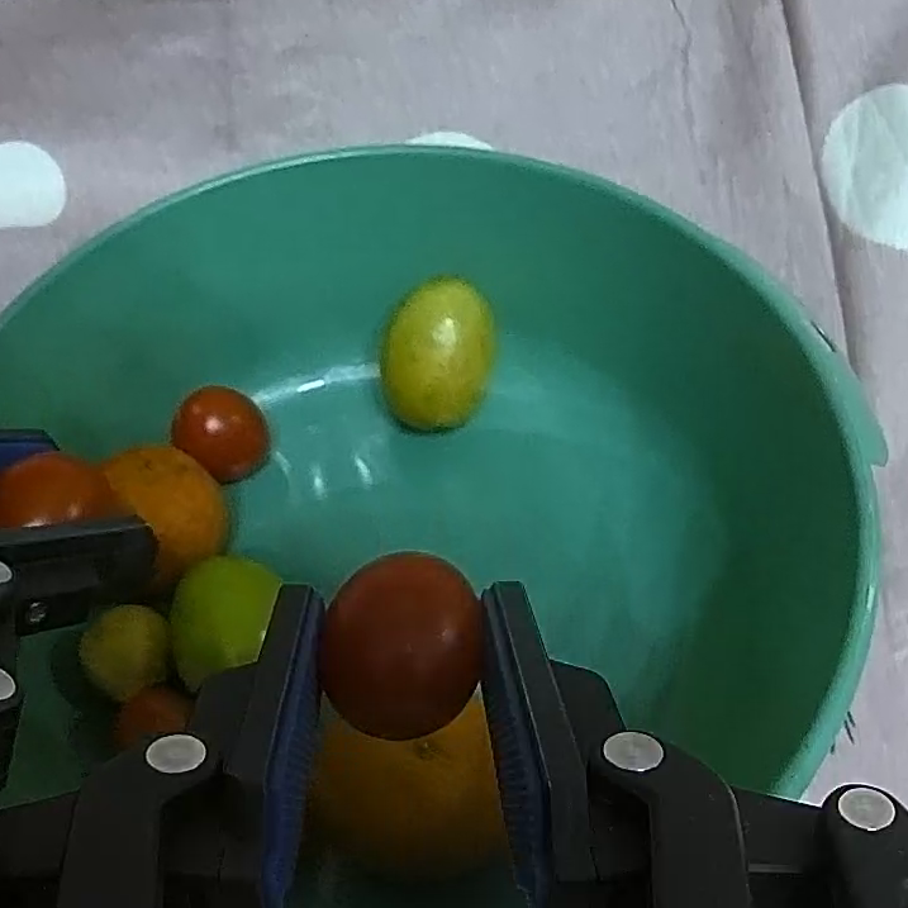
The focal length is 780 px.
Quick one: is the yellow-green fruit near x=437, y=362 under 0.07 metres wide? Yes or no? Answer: yes
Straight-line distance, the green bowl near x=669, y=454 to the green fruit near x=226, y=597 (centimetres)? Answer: Estimated: 12.5 centimetres.
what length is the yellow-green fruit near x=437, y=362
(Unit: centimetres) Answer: I'd put the yellow-green fruit near x=437, y=362 at 4.6 centimetres.
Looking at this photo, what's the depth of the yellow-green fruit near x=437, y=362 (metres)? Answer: The camera is 0.220 metres from the yellow-green fruit near x=437, y=362.
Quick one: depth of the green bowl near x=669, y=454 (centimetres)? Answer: 21.1 centimetres from the camera.
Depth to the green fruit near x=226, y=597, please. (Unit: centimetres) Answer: Approximately 17.8 centimetres.
